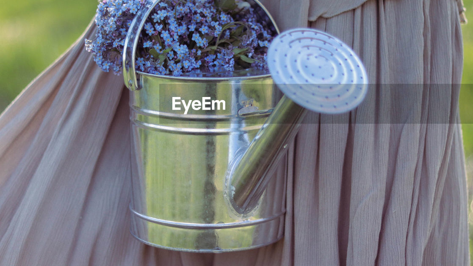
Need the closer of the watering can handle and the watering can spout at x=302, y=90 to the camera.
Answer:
the watering can spout
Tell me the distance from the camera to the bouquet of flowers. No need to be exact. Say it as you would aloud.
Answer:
thirty-four inches
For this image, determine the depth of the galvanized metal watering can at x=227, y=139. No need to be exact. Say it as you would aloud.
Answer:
thirty-three inches
